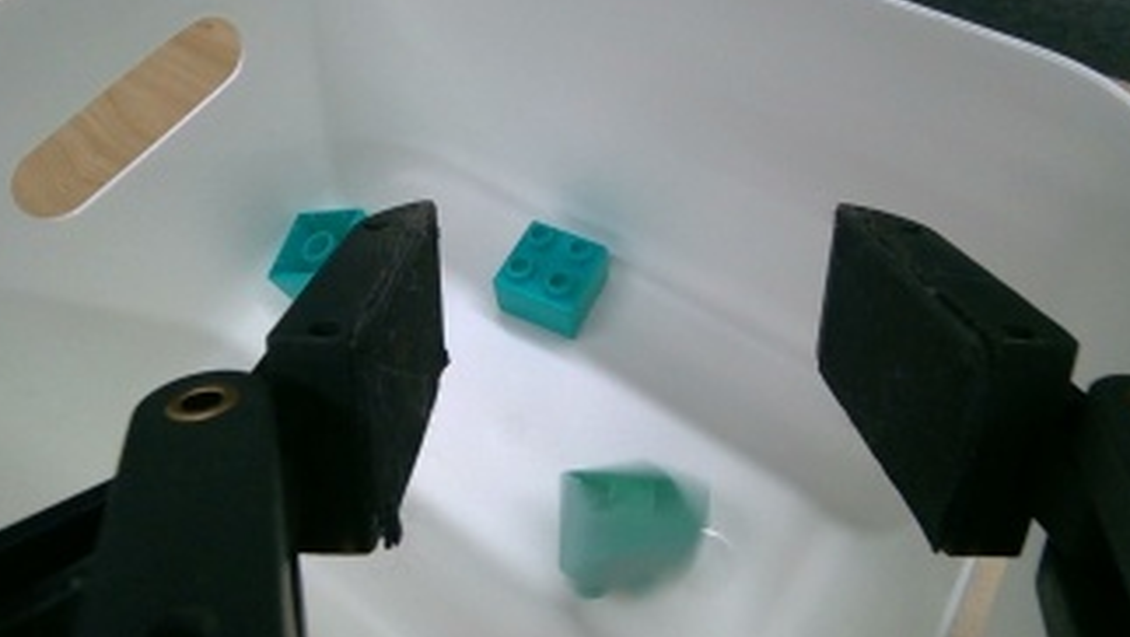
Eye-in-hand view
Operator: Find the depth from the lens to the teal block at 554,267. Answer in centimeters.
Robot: Maybe 27.5 centimeters.
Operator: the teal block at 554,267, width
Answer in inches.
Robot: Maybe 1.4 inches.
